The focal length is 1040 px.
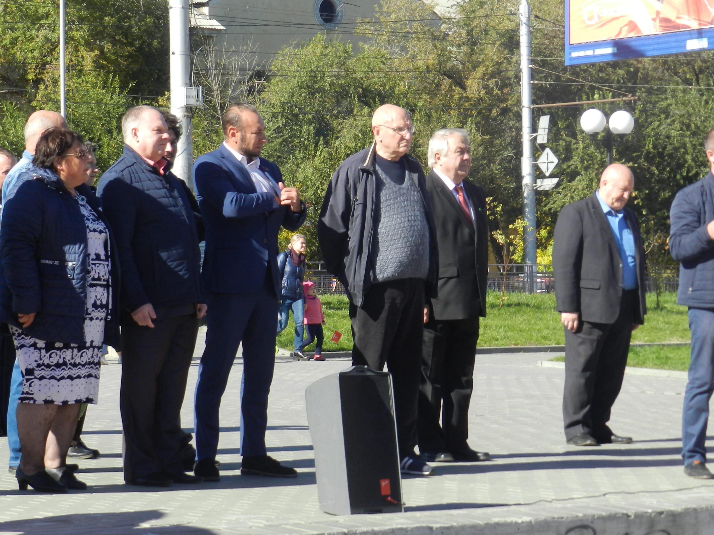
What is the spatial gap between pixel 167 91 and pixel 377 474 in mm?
42299

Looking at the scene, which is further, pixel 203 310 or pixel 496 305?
pixel 496 305

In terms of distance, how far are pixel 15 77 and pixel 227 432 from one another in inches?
1726

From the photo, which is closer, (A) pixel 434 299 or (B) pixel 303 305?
(A) pixel 434 299

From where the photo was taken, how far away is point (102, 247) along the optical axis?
18.6 feet

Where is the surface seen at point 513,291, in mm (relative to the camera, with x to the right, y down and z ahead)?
(4563, 702, 30373)

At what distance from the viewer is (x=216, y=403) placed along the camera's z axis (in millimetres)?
6116

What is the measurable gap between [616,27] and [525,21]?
15.6 meters

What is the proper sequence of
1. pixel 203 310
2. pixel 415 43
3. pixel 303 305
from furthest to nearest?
pixel 415 43, pixel 303 305, pixel 203 310

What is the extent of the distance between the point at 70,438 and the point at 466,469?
239cm

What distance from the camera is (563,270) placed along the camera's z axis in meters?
7.84

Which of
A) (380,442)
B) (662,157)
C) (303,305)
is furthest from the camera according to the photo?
(662,157)

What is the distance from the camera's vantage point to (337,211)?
20.3ft

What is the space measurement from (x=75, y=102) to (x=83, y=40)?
4.77 meters

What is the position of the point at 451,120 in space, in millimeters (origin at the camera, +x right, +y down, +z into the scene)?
(4228, -6592, 46715)

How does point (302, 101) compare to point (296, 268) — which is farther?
point (302, 101)

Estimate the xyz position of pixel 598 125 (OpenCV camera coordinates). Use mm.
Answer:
(4198, -2467, 18152)

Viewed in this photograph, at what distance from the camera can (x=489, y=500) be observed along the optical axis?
5332mm

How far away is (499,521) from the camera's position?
4.23 m

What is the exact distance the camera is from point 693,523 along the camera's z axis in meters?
4.58

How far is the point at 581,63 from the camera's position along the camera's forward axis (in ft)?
78.2

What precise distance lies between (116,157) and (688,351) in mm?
29143

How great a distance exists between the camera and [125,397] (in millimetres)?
5832
